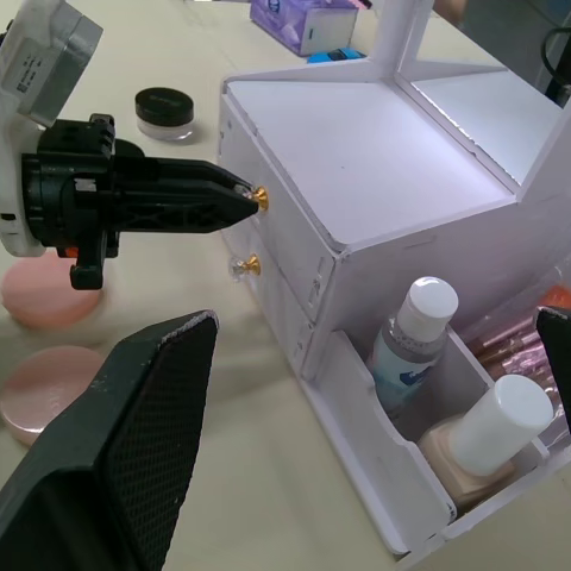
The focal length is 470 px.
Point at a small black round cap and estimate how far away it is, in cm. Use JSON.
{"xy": [159, 106], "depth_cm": 42.9}
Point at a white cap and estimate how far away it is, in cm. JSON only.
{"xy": [508, 416], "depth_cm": 17.5}
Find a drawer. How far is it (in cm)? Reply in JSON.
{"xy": [296, 246], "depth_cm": 24.4}
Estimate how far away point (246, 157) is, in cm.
27.9
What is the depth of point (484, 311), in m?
0.317
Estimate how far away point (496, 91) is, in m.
0.366
